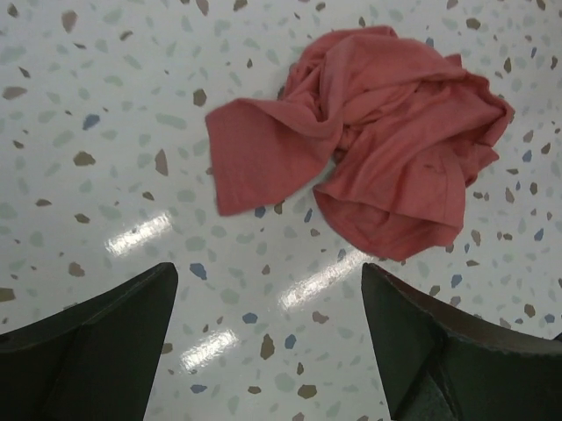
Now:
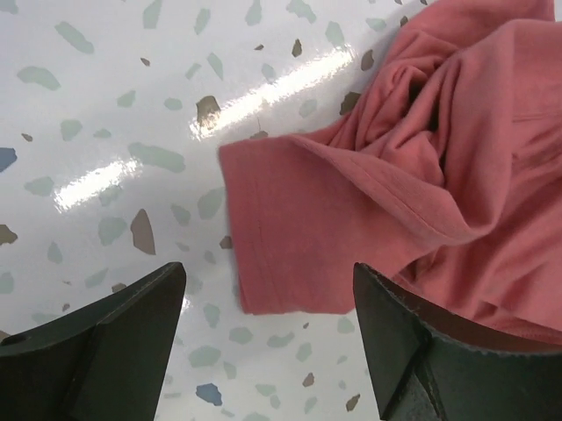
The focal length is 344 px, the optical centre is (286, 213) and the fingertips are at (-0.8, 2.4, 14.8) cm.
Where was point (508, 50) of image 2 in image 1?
[346, 46]
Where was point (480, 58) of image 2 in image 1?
[333, 52]
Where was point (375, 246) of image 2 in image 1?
[290, 160]
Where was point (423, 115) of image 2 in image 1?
[310, 84]
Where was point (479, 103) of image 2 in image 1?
[330, 71]
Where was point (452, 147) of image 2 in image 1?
[322, 96]
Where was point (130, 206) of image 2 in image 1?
[155, 147]
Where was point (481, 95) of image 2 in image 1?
[331, 67]
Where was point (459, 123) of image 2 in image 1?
[324, 83]
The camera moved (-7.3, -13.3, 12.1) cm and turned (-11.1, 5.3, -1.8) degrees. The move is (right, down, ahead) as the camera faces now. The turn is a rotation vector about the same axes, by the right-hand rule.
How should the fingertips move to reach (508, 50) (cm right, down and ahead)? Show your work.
Same point in image 1: (346, 46)
Lens distortion: small
Corrected for the turn = (346, 46) rotated by (11.1, -5.3, 1.8) degrees = (326, -41)
Disparity in x = 326 - 508 = -182 px
Pixels from centre = 326 - 286 = 40 px
Depth = (focal length · move right - pixels from centre · move ahead) / disparity = (344 · (-7.3) - 40 · 12.1) / (-182) = (-2511.2 - 484) / (-182) = -2995.2 / (-182) = 16.5 cm
Right of the camera ≈ 10.9 cm
Down from the camera ≈ -7.9 cm
From the fingertips = (right, down, depth) - fingertips = (10.9, -7.9, 16.5) - (-0.8, 2.4, 14.8) = (11.7, -10.3, 1.7) cm
Between the fingers? no
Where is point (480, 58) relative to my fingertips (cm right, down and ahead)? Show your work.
Same point in image 1: (333, 52)
Lens distortion: small
Corrected for the turn = (333, 52) rotated by (11.1, -5.3, 1.8) degrees = (311, -35)
Disparity in x = 311 - 480 = -169 px
Pixels from centre = 311 - 286 = 25 px
Depth = (focal length · move right - pixels from centre · move ahead) / disparity = (344 · (-7.3) - 25 · 12.1) / (-169) = (-2511.2 - 302.5) / (-169) = -2813.7 / (-169) = 16.6 cm
Right of the camera ≈ 9.5 cm
Down from the camera ≈ -7.6 cm
From the fingertips = (right, down, depth) - fingertips = (9.5, -7.6, 16.6) - (-0.8, 2.4, 14.8) = (10.3, -10.0, 1.8) cm
Between the fingers? no
